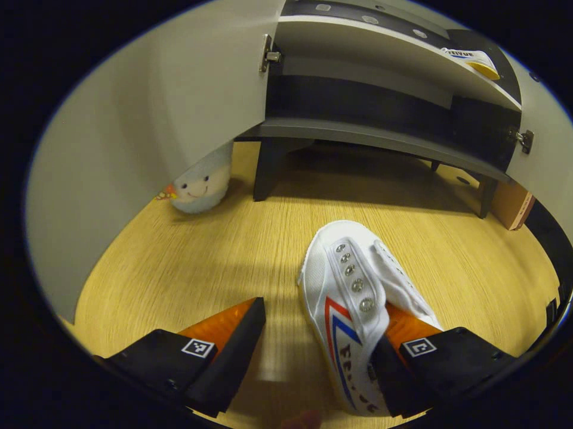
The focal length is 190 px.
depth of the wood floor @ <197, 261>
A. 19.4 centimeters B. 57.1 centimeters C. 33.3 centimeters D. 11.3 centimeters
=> A. 19.4 centimeters
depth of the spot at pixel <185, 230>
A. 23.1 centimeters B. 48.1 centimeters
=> A. 23.1 centimeters
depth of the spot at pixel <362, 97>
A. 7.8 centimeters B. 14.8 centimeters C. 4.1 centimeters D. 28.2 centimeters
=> D. 28.2 centimeters
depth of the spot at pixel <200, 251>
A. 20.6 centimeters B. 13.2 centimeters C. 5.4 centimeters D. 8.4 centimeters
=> A. 20.6 centimeters
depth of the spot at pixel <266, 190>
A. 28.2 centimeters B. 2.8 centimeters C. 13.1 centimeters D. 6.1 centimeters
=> A. 28.2 centimeters
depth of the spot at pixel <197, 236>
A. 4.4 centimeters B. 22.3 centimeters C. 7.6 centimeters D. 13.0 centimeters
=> B. 22.3 centimeters
